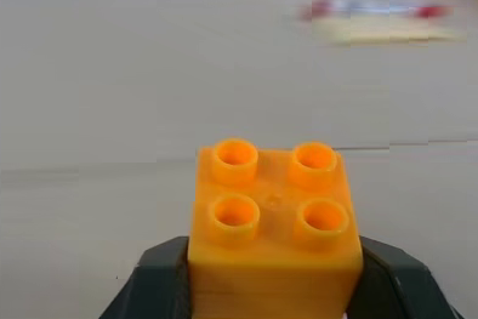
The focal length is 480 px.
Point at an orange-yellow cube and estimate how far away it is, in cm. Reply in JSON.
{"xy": [274, 248], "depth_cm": 8.6}
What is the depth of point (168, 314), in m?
0.067
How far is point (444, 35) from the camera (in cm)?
40.3
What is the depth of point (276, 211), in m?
0.092
